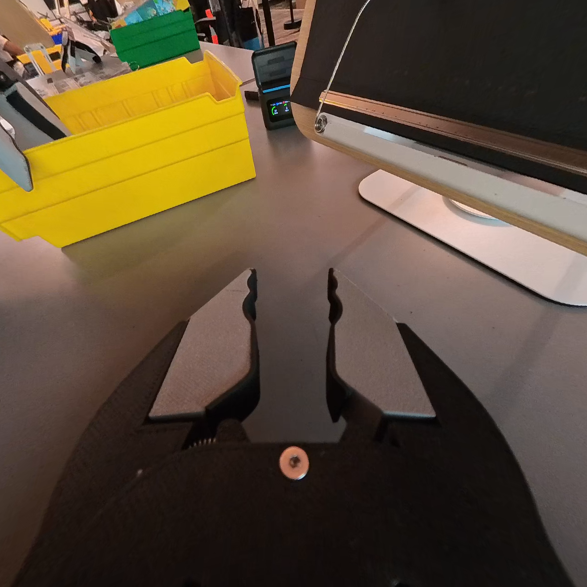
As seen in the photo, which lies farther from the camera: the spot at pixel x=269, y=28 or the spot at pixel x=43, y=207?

The spot at pixel x=269, y=28

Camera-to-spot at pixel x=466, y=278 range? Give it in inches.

Roughly 7.8 inches

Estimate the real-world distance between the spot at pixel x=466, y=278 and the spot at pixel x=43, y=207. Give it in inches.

Roughly 16.5 inches

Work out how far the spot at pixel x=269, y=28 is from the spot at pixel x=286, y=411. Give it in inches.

Roughly 185.5 inches

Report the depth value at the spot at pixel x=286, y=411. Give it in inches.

Roughly 6.3 inches

